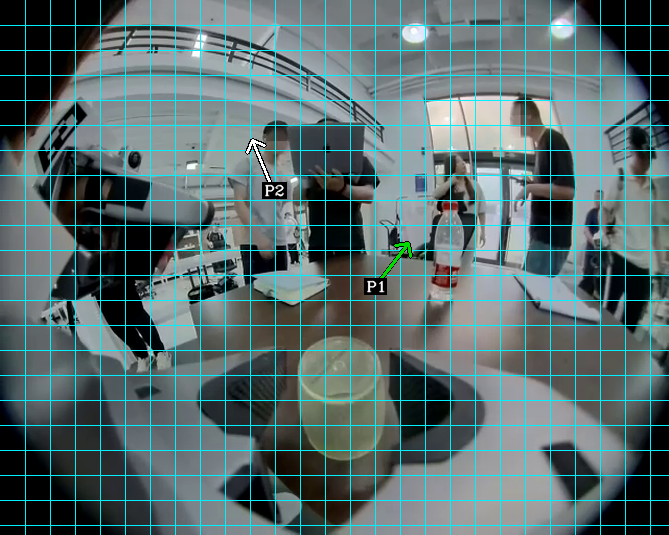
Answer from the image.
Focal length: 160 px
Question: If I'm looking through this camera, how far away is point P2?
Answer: 1.981 m.

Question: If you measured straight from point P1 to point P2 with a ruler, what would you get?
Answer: 3.707 m.

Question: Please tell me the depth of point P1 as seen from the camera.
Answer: 3.432 m.

